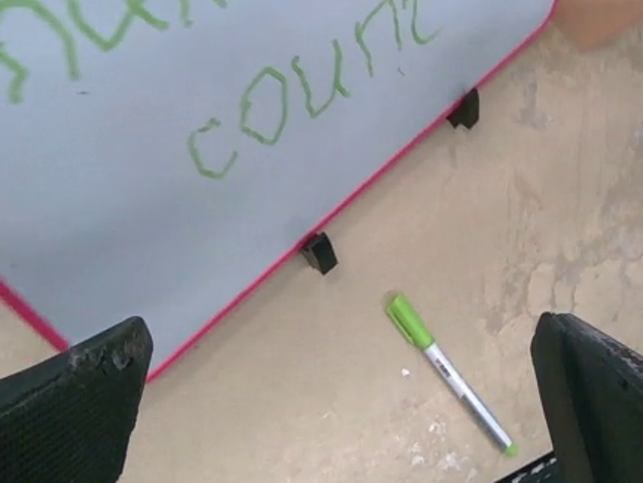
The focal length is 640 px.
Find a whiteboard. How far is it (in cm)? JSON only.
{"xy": [121, 51], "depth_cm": 23.6}
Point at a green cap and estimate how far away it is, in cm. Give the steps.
Position in the image: (407, 319)
Endpoints: (390, 297), (428, 348)
Size in pixels = sqrt((428 - 390)^2 + (348 - 297)^2) = 64 px
Actual size: about 4.5 cm
Distance = focal length * actual size / size in pixels = 640 * 4.5 / 64 = 45.0 cm
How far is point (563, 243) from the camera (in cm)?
51.7
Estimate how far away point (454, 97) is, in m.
0.45
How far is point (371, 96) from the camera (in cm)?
37.4
